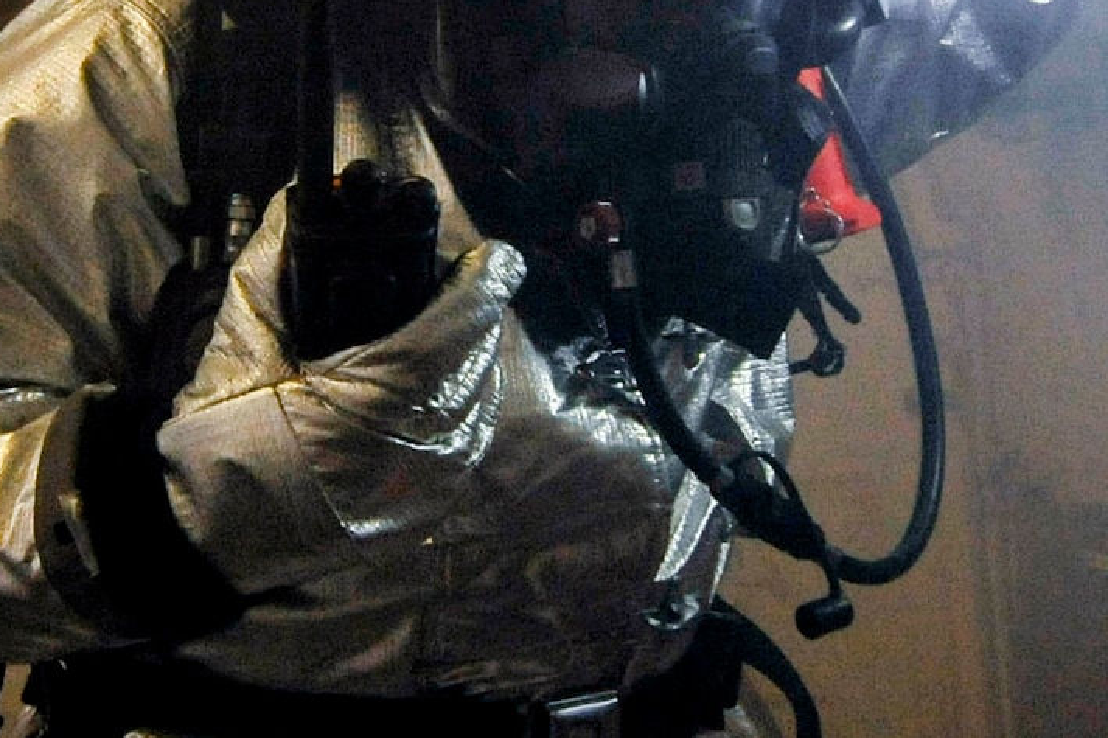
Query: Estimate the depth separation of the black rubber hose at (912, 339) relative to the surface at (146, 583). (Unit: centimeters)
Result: 19.7 centimetres
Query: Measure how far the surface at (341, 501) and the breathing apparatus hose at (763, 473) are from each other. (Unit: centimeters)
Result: 25.9 centimetres
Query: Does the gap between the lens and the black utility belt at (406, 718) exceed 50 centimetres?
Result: yes
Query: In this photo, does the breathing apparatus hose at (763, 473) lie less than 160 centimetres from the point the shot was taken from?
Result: yes
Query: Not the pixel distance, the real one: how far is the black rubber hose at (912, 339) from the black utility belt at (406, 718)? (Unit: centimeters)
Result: 36.5 centimetres
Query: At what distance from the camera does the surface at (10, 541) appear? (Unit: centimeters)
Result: 83.9 centimetres
